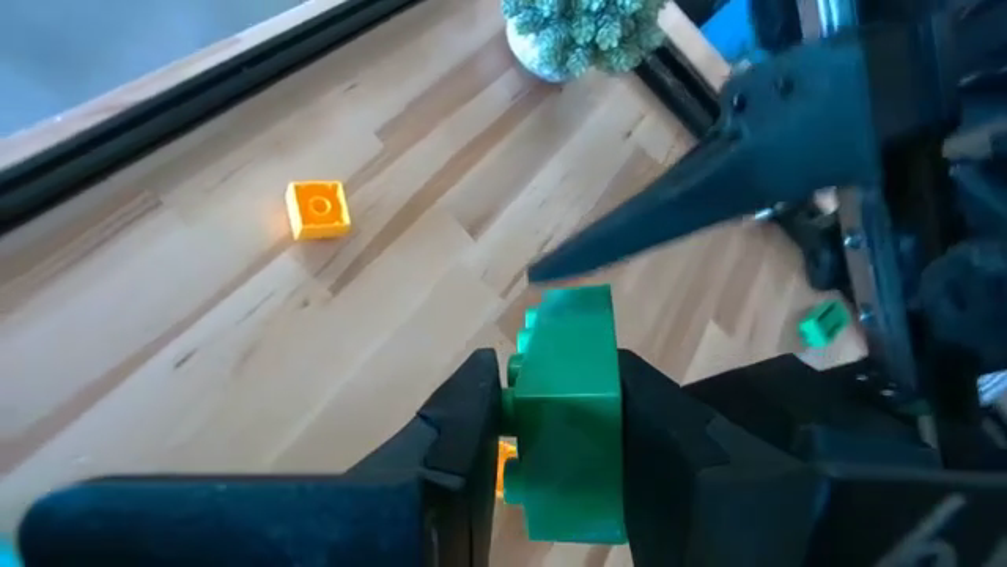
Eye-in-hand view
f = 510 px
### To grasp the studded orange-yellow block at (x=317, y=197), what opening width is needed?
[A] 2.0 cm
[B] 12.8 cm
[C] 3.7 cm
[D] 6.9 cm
[C]

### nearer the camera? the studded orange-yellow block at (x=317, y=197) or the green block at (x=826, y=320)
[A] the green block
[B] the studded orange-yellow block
[B]

